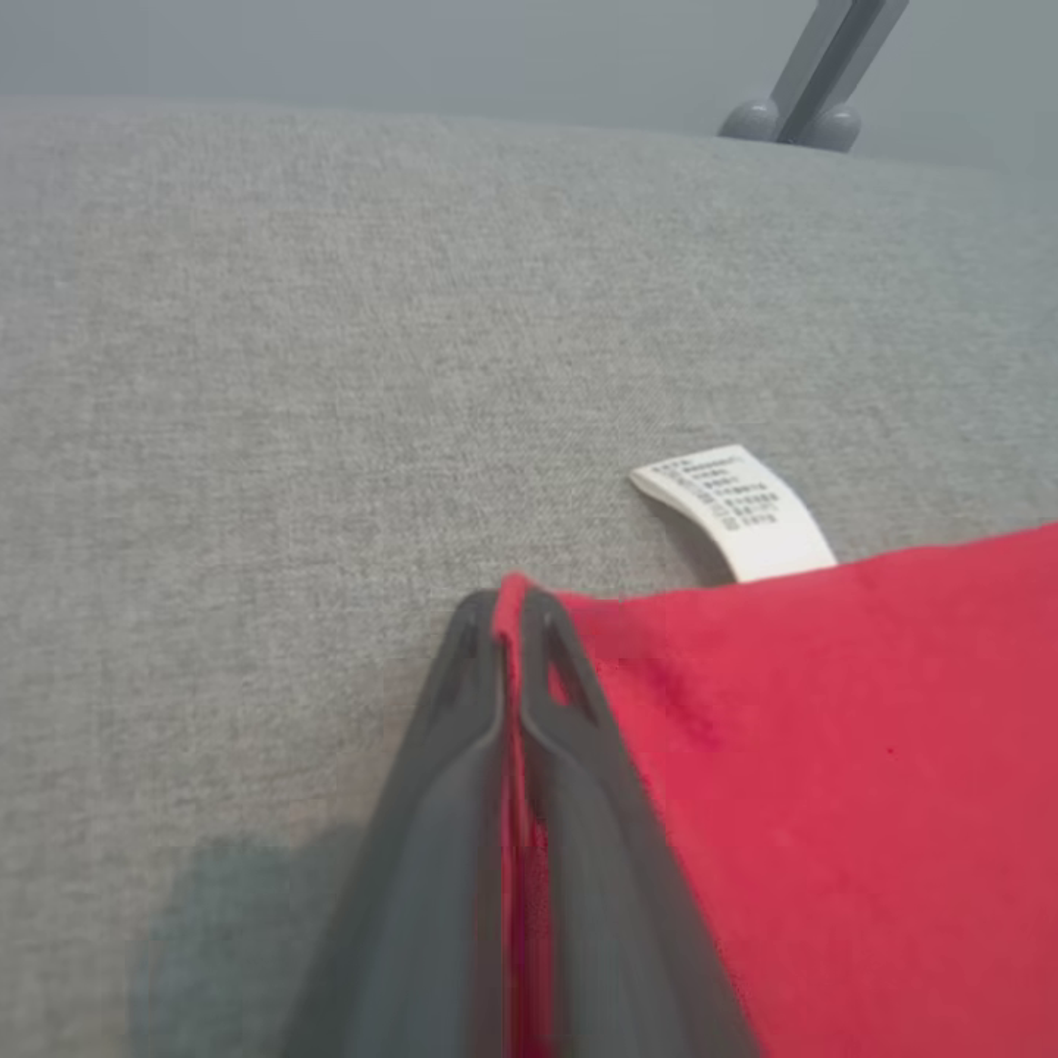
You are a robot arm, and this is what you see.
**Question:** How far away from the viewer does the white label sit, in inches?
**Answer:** around 5.0 inches

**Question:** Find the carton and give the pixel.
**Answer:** not found

